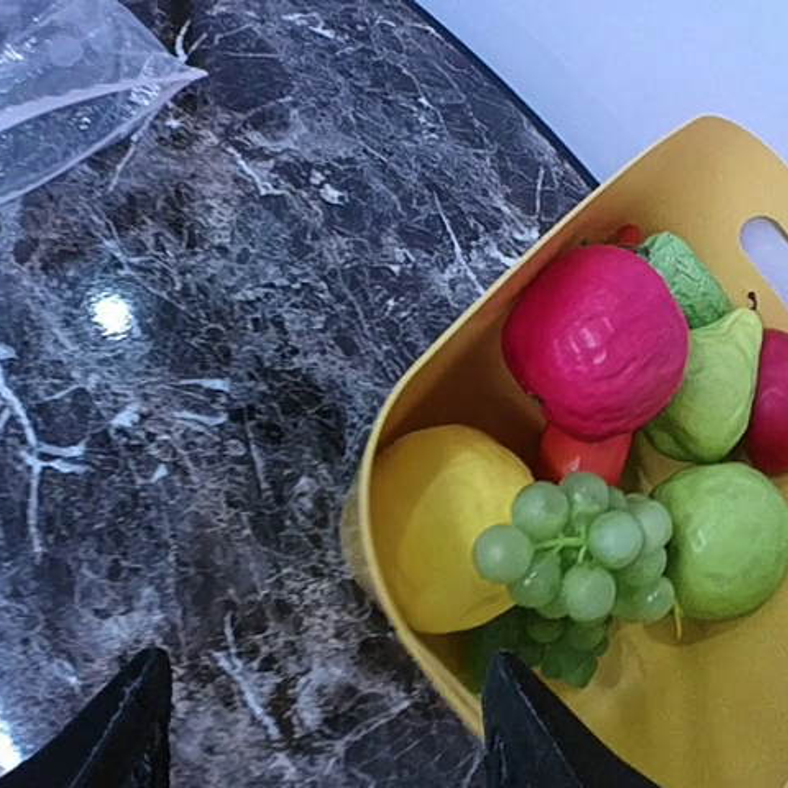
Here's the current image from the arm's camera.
The yellow round fruit at (445, 483) lies, in relation to the yellow basket at (723, 706), on the left side of it in the image.
The way the yellow round fruit at (445, 483) must go, vertically in the frame, to land at the yellow basket at (723, 706) is down.
